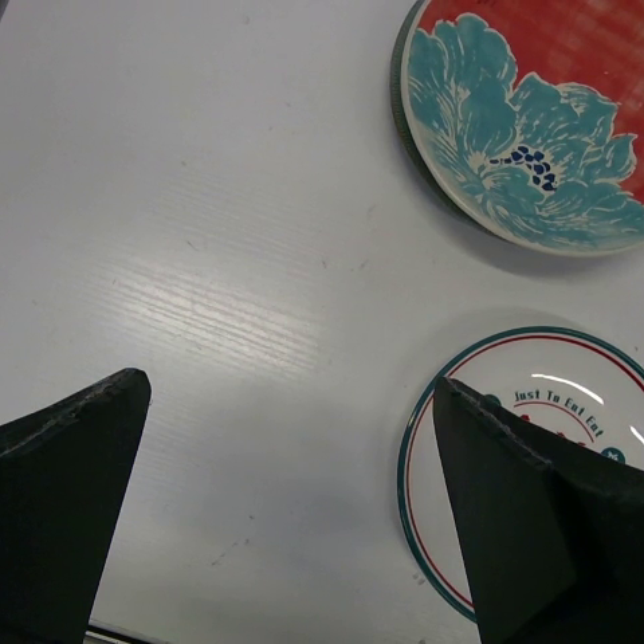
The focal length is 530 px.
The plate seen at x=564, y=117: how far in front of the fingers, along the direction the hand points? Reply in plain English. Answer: In the gripper's forward direction, the gap from the tips to the plate seen at x=564, y=117 measures 9.8 inches.
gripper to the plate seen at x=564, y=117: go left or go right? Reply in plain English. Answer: Relative to my fingers, the plate seen at x=564, y=117 is on my right.
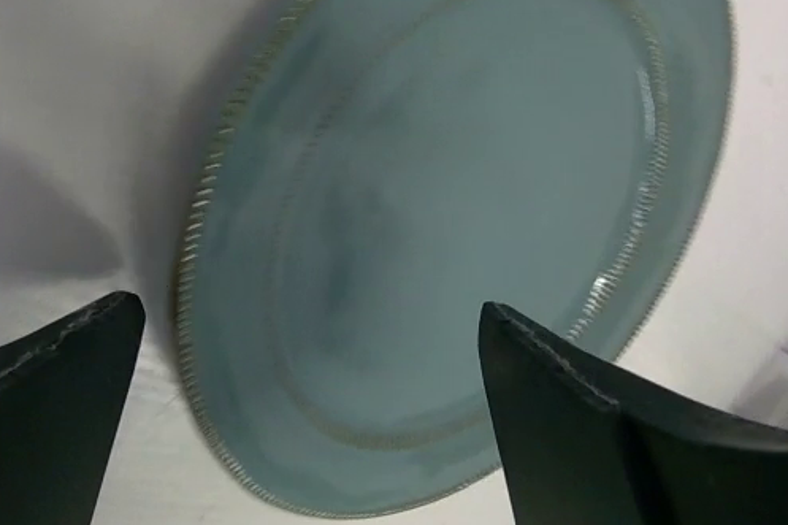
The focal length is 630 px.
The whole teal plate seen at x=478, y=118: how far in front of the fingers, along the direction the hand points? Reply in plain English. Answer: In the gripper's forward direction, the gap from the tips to the whole teal plate measures 2.8 inches.
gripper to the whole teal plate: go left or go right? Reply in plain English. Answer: Relative to my fingers, the whole teal plate is on my right.
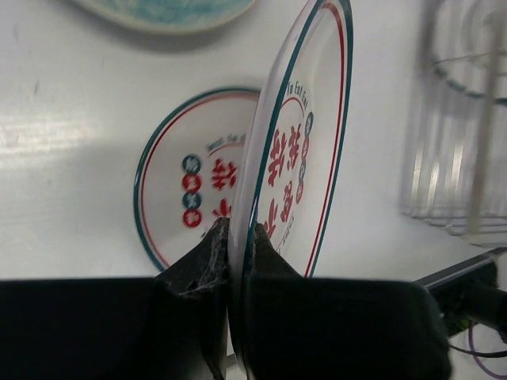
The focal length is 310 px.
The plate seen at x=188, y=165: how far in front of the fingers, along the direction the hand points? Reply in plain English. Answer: In the gripper's forward direction, the gap from the tips to the plate seen at x=188, y=165 measures 4.6 inches.
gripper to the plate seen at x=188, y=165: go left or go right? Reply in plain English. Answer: Relative to my fingers, the plate seen at x=188, y=165 is on my left.
